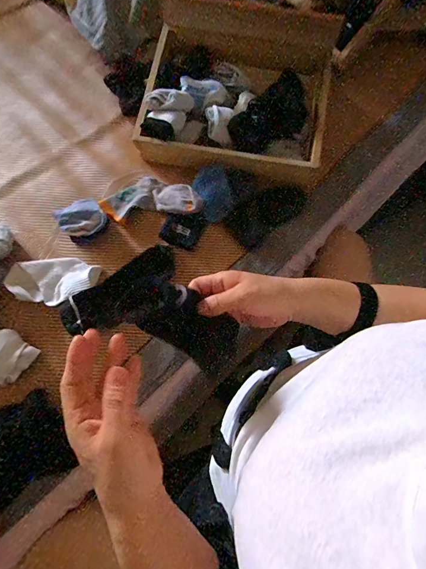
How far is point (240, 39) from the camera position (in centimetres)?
68.2

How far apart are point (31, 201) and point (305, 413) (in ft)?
2.099

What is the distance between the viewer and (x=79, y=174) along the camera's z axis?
69.2 cm

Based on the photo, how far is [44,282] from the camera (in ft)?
1.892

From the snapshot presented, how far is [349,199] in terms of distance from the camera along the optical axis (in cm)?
64.3

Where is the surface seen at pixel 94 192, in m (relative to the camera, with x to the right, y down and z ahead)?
(-0.242, -0.189, 0.680)

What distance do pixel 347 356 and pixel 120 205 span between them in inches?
20.27

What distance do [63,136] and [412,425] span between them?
2.602 ft

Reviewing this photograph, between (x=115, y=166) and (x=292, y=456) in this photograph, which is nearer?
(x=292, y=456)

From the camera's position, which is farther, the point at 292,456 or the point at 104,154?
the point at 104,154

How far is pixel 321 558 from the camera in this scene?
19.0 centimetres

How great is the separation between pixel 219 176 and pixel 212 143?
2.71 inches

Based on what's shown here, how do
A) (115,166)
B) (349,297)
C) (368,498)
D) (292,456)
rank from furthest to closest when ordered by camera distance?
(115,166) > (349,297) > (292,456) > (368,498)

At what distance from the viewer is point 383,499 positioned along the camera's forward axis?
0.632 feet

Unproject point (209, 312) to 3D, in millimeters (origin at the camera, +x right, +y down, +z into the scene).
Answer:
(-3, 30, 374)

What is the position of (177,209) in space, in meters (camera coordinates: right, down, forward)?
(-0.069, -0.145, 0.639)

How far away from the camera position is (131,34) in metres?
0.742

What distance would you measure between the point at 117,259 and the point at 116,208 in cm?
10.2

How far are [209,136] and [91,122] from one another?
0.288m

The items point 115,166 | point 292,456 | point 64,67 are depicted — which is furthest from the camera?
point 64,67

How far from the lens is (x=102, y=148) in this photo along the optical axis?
70.8 cm

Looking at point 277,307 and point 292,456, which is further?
point 277,307

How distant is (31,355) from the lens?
0.541 m
